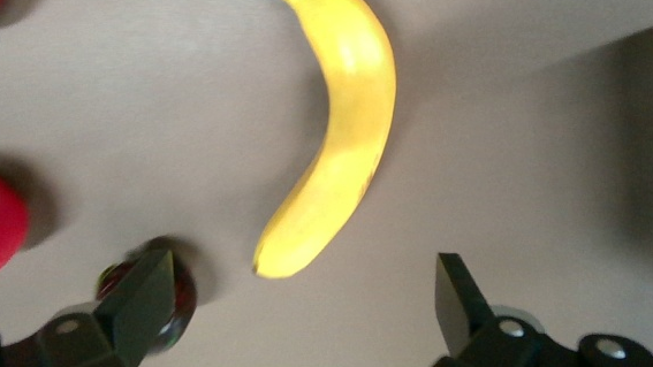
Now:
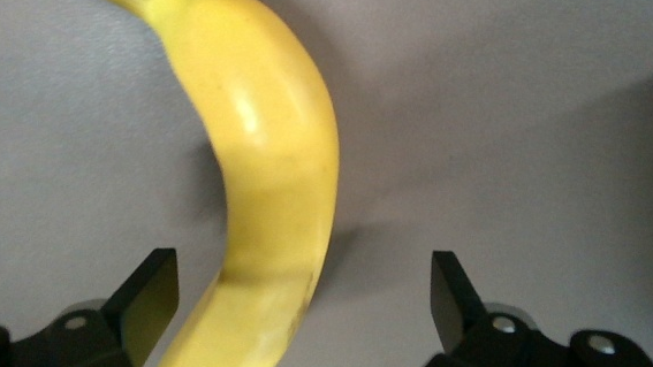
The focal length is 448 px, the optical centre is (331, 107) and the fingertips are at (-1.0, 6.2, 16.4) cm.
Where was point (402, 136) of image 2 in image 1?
[432, 81]
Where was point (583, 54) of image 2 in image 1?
[548, 32]
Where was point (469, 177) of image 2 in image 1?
[472, 112]
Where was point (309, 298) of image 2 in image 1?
[369, 180]
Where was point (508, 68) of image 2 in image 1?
[500, 39]
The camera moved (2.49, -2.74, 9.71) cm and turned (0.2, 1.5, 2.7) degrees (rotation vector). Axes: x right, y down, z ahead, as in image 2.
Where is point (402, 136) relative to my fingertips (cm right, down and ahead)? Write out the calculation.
In image 1: (432, 81)
Lens distortion: small
Corrected for the turn = (432, 81) rotated by (-0.2, -1.5, -2.7) degrees = (418, 78)
Disparity in y = 78 − 136 = -58 px
Pixels from centre = 78 − 107 = -29 px
Depth = (focal length × move down − pixels from centre × move ahead) ÷ disparity = (448 × (-2.74) − (-29) × 9.71) ÷ (-58) = (-1227.52 − (-281.59)) ÷ (-58) = -945.93 ÷ (-58) = 16.3 cm
Right of the camera = (x − centre x) × depth ÷ focal length = (402 − 331) × 16.3 ÷ 448 = 2.6 cm
Down from the camera = (y − centre y) × depth ÷ focal length = (136 − 107) × 16.3 ÷ 448 = 1.1 cm
From the fingertips = (right, down, depth) − fingertips = (2.6, 1.1, 16.3) − (-1.0, 6.2, 16.4) = (3.6, -5.1, -0.1) cm
Is that point where the fingertips would close? no
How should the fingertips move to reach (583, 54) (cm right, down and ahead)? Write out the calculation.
In image 1: (548, 32)
Lens distortion: small
Corrected for the turn = (548, 32) rotated by (-0.2, -1.5, -2.7) degrees = (530, 25)
Disparity in x = 530 − 583 = -53 px
Pixels from centre = 530 − 331 = 199 px
Depth = (focal length × move right − pixels from centre × move ahead) ÷ disparity = (448 × 2.49 − 199 × 9.71) ÷ (-53) = (1115.52 − 1932.29) ÷ (-53) = -816.77 ÷ (-53) = 15.4 cm
Right of the camera = (x − centre x) × depth ÷ focal length = (583 − 331) × 15.4 ÷ 448 = 8.7 cm
Down from the camera = (y − centre y) × depth ÷ focal length = (54 − 107) × 15.4 ÷ 448 = -1.8 cm
From the fingertips = (right, down, depth) − fingertips = (8.7, -1.8, 15.4) − (-1.0, 6.2, 16.4) = (9.7, -8.0, -1.0) cm
Is that point where the fingertips would close? no
